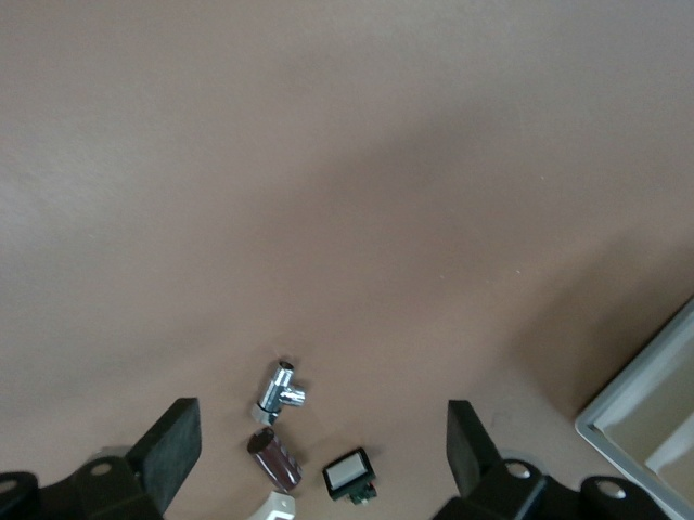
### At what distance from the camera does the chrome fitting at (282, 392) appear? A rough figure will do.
Around 0.39m

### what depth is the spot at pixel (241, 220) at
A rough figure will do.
Around 0.35m

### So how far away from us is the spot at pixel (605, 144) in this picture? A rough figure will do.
Around 0.41m

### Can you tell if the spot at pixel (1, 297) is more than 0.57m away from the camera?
No

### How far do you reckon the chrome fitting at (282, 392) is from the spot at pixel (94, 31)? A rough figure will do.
Around 0.32m

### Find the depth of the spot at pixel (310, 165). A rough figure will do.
Around 0.35m

